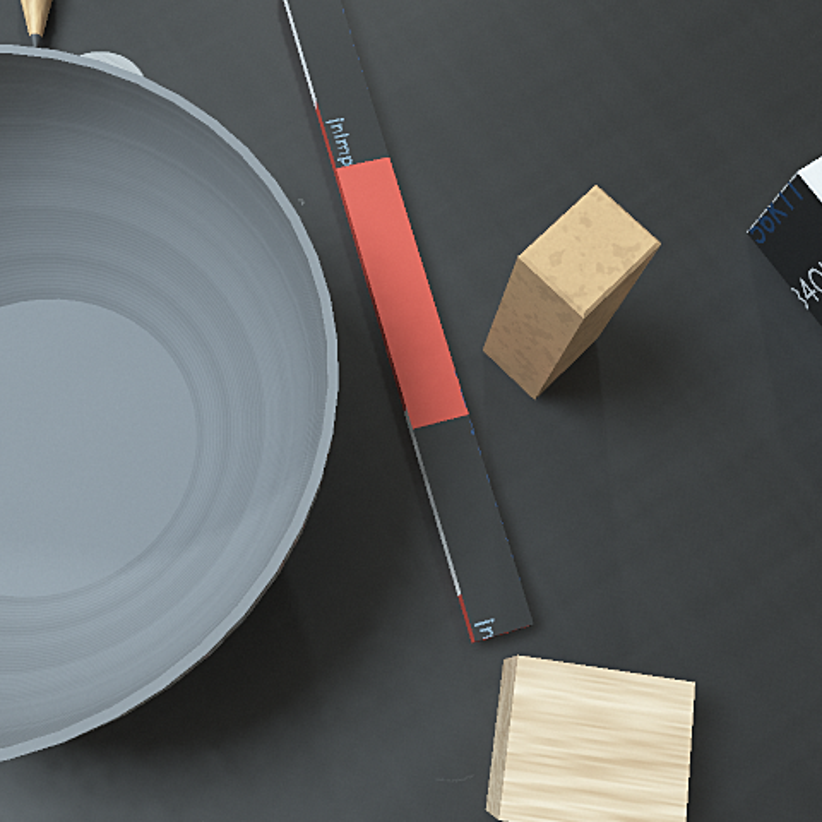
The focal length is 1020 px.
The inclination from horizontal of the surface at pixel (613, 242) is 0 degrees.
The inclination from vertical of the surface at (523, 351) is 0 degrees.
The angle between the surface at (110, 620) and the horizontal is 43 degrees.
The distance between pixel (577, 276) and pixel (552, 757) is 10.0 cm.
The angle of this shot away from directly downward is 16 degrees.
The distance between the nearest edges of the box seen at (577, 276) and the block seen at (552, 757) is 6.4 cm.
